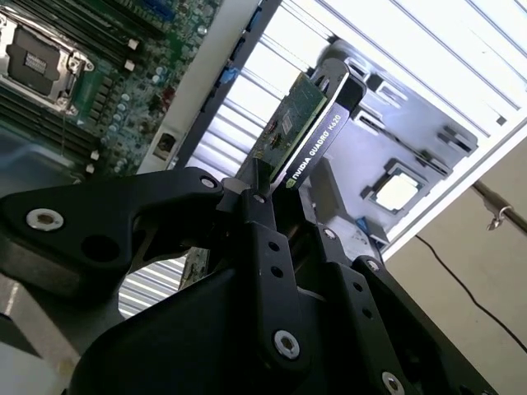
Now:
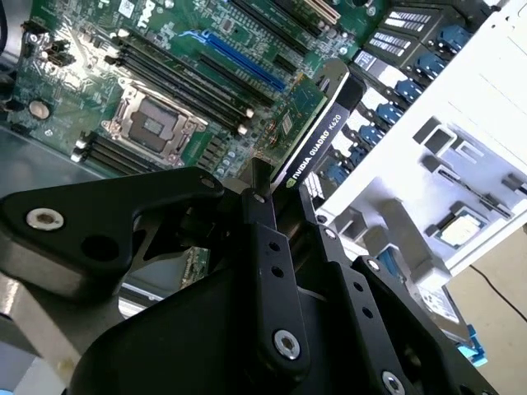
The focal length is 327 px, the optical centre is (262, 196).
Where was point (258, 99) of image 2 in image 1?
[148, 31]
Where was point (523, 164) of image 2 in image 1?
[460, 116]
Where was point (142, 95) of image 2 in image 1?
[14, 24]
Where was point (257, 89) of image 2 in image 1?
[144, 18]
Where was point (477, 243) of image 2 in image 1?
[420, 209]
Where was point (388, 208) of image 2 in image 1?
hidden
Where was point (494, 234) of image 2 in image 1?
[438, 199]
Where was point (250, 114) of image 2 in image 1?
[133, 45]
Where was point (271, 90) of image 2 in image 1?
[160, 20]
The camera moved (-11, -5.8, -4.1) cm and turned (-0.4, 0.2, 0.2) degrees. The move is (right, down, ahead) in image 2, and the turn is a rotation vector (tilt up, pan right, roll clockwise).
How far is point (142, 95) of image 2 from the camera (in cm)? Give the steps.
Same point in image 1: (14, 24)
Lens distortion: small
Corrected for the turn = (14, 24) rotated by (0.4, -0.2, -0.2) degrees = (11, 21)
Shift in x = 11 − 142 = -131 px
Pixels from centre = 11 − 262 = -251 px
Depth = (focal length × move right − pixels from centre × move ahead) / shift = (327 × (-11) − (-251) × (-4.1)) / (-131) = (-3597 − 1029.1) / (-131) = -4626.1 / (-131) = 35.3 cm
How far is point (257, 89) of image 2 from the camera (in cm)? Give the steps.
Same point in image 1: (144, 18)
Lens distortion: small
Corrected for the turn = (144, 18) rotated by (0.4, -0.2, -0.2) degrees = (142, 15)
Shift in x = 142 − 257 = -115 px
Pixels from centre = 142 − 262 = -120 px
Depth = (focal length × move right − pixels from centre × move ahead) / shift = (327 × (-11) − (-120) × (-4.1)) / (-115) = (-3597 − 492) / (-115) = -4089 / (-115) = 35.6 cm
